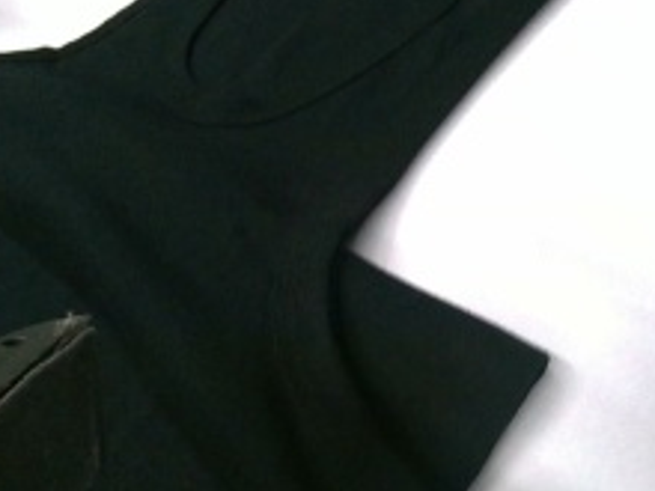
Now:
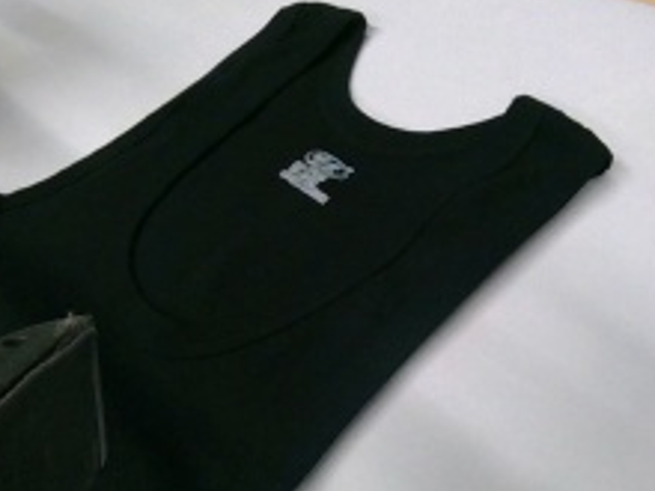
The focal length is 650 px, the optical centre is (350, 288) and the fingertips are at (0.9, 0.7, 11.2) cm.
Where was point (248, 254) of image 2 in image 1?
[303, 38]
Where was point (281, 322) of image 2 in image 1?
[345, 80]
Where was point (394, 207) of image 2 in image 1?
out of view
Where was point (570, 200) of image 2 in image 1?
out of view
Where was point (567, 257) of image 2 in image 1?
out of view
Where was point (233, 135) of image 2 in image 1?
out of view
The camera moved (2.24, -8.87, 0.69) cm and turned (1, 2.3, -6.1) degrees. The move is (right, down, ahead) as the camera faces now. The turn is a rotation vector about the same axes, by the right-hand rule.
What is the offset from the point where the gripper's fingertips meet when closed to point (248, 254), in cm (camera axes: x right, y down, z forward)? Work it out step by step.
Match in image 1: (303, 38)
Lens distortion: small
Corrected for the turn = (303, 38) rotated by (-1, -2.3, 6.1) degrees = (303, 45)
Parallax in y = 45 − 254 = -209 px
Pixels from centre = 45 − 288 = -243 px
Depth = (focal length × move down − pixels from centre × move ahead) ÷ parallax = (650 × (-8.87) − (-243) × 0.69) ÷ (-209) = (-5765.5 − (-167.67)) ÷ (-209) = -5597.83 ÷ (-209) = 26.8 cm
Right of the camera = (x − centre x) × depth ÷ focal length = (248 − 350) × 26.8 ÷ 650 = -4.2 cm
Down from the camera = (y − centre y) × depth ÷ focal length = (254 − 288) × 26.8 ÷ 650 = -1.4 cm
Offset = (right, down, depth) − fingertips = (-4.2, -1.4, 26.8) − (0.9, 0.7, 11.2) = (-5.1, -2.1, 15.6) cm
Is that point where the fingertips would close? no
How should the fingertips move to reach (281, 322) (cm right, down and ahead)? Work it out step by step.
Match in image 1: (345, 80)
Lens distortion: small
Corrected for the turn = (345, 80) rotated by (-1, -2.3, 6.1) degrees = (340, 92)
Parallax in y = 92 − 322 = -230 px
Pixels from centre = 92 − 288 = -196 px
Depth = (focal length × move down − pixels from centre × move ahead) ÷ parallax = (650 × (-8.87) − (-196) × 0.69) ÷ (-230) = (-5765.5 − (-135.24)) ÷ (-230) = -5630.26 ÷ (-230) = 24.5 cm
Right of the camera = (x − centre x) × depth ÷ focal length = (281 − 350) × 24.5 ÷ 650 = -2.6 cm
Down from the camera = (y − centre y) × depth ÷ focal length = (322 − 288) × 24.5 ÷ 650 = 1.3 cm
Offset = (right, down, depth) − fingertips = (-2.6, 1.3, 24.5) − (0.9, 0.7, 11.2) = (-3.5, 0.6, 13.3) cm
Is that point where the fingertips would close? no
